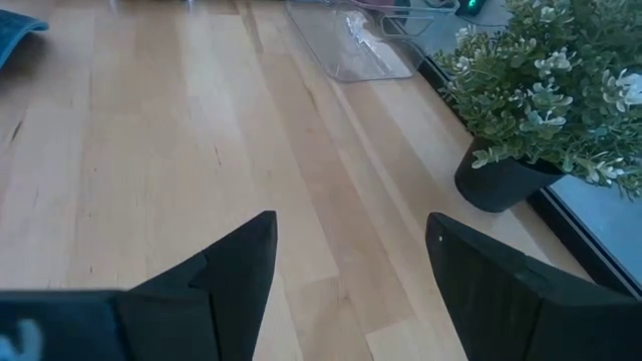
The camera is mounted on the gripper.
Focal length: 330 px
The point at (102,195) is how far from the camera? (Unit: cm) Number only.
26.6
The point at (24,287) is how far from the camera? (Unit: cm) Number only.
21.3
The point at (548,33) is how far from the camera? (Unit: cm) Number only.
21.4
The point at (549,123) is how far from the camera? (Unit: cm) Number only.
21.8
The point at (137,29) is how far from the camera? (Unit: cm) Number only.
42.7
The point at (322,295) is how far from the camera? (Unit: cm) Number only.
25.1
